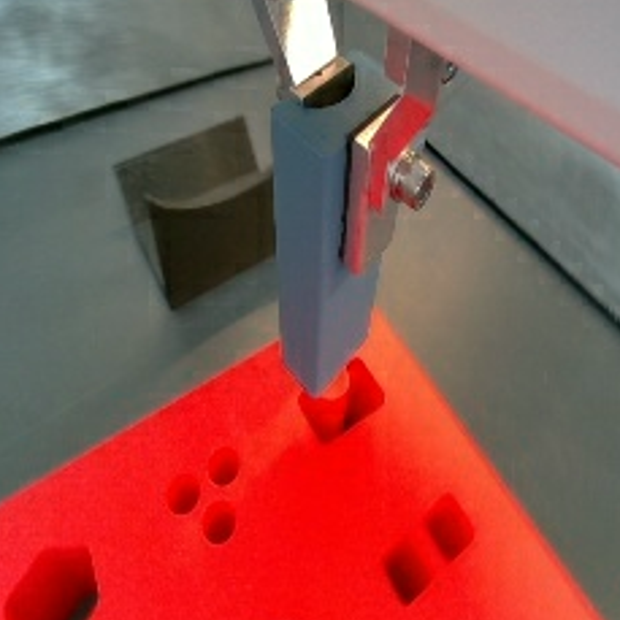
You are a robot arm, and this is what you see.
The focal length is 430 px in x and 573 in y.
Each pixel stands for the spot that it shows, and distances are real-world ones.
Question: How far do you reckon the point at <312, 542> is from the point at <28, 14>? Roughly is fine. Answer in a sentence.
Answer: In the real scene, the point at <312, 542> and the point at <28, 14> are separated by 0.44 m, point to point.

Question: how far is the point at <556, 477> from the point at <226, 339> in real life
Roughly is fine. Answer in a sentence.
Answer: The estimated distance from the point at <556, 477> to the point at <226, 339> is 0.23 m.

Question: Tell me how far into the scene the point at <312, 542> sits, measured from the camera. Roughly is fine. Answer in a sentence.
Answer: The camera is separated from the point at <312, 542> by 0.18 m.

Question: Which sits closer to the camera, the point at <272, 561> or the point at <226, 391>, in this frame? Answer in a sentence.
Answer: Between the point at <272, 561> and the point at <226, 391>, the one that comes first in depth is the point at <272, 561>.

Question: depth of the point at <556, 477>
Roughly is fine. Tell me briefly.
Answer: The depth of the point at <556, 477> is 0.26 m.

